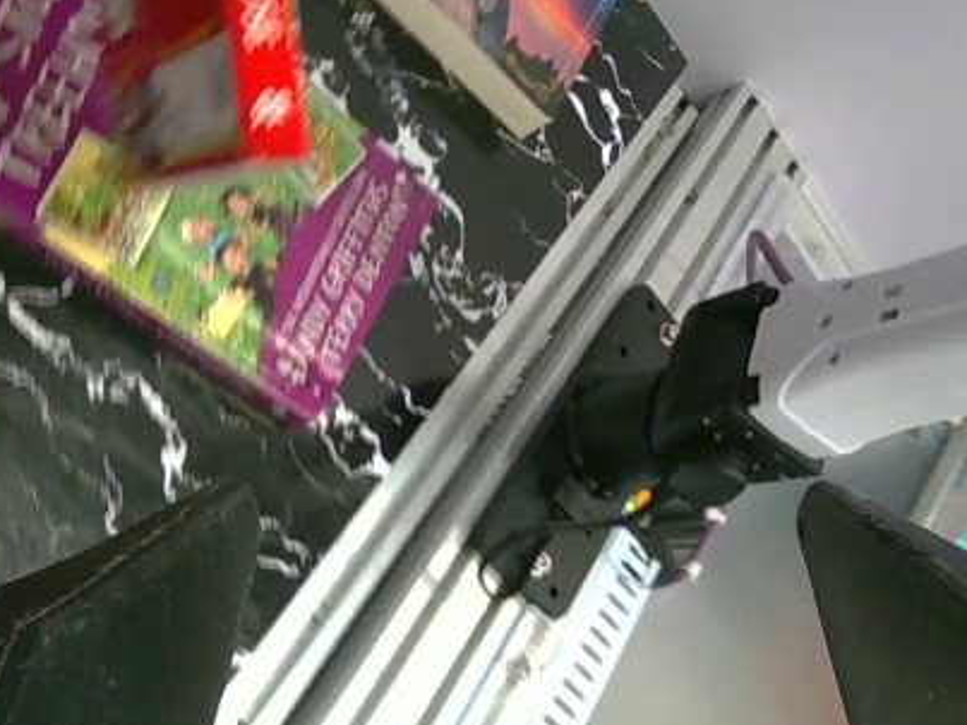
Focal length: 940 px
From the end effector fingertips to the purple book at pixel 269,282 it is 27.4 centimetres.
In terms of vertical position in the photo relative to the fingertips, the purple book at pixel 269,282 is further up.
